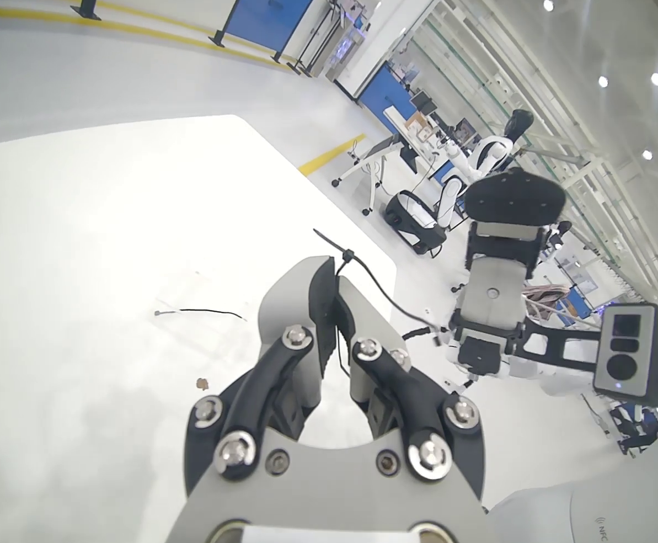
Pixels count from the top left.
Depth comparison of the spot at x=187, y=160 and the spot at x=64, y=78: the farther is the spot at x=64, y=78.
The distance from the camera to the spot at x=460, y=86 comes out to 15.4ft.
From the look of it, the spot at x=404, y=223 is 8.6ft from the camera.
